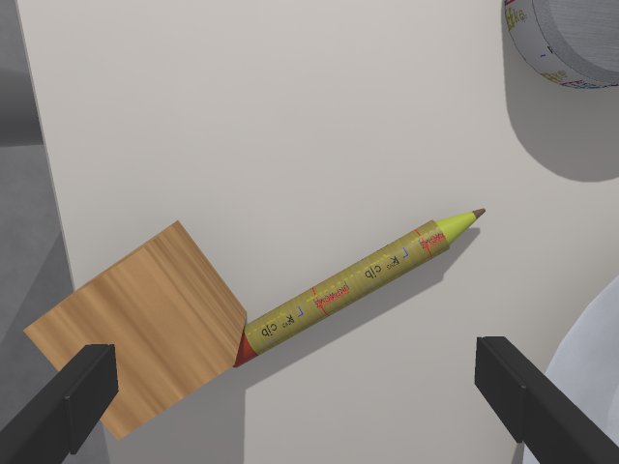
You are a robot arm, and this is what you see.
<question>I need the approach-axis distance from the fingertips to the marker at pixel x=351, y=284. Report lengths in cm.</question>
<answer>roughly 10.9 cm</answer>
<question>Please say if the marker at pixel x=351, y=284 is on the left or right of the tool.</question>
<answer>right</answer>
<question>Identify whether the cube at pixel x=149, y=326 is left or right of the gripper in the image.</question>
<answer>left</answer>
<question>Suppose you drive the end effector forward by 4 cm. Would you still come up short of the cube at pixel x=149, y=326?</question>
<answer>yes</answer>
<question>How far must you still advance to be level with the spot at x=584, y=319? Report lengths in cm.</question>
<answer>roughly 10.3 cm</answer>
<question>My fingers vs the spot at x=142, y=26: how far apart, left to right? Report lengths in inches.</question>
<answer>left by 2.7 in</answer>
